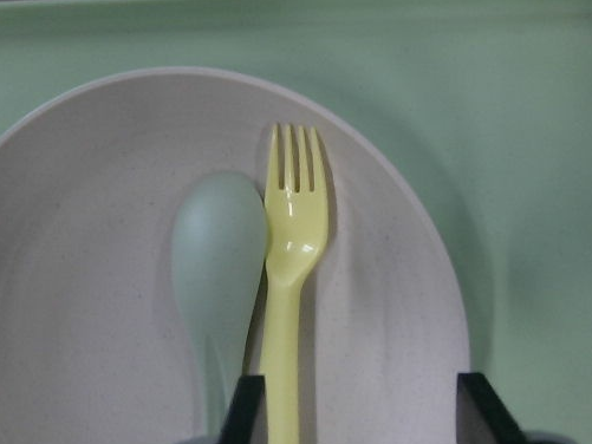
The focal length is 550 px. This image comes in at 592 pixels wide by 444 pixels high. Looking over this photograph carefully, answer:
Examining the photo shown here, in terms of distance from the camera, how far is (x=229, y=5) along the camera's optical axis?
21.5 centimetres

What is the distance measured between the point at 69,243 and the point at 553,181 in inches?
7.46

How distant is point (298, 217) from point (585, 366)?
118mm

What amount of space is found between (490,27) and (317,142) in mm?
80

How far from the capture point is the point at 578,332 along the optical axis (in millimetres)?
198

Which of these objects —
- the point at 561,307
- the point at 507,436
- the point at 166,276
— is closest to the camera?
the point at 507,436

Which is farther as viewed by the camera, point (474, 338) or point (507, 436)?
point (474, 338)

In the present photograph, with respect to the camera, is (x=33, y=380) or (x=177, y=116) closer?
(x=177, y=116)

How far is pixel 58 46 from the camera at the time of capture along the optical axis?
8.89 inches

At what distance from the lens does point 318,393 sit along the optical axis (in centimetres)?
21.1

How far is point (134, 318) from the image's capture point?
0.725ft

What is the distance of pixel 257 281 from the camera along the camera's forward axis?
0.676 feet

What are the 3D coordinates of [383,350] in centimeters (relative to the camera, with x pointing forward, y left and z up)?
(20.7, -3.3, -4.8)

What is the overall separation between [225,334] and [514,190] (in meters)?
0.121

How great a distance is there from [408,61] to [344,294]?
0.303ft

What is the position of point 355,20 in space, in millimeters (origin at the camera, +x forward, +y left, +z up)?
(209, -23, 78)

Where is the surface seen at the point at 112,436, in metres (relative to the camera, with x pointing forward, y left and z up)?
(0.222, 0.072, -0.085)

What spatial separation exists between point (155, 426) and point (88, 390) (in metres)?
0.031

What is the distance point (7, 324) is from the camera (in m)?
0.228

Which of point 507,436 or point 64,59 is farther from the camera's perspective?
point 64,59

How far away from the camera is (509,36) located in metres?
0.202

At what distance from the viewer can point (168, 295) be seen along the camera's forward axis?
219mm

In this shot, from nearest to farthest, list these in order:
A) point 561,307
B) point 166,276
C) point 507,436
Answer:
point 507,436 → point 561,307 → point 166,276
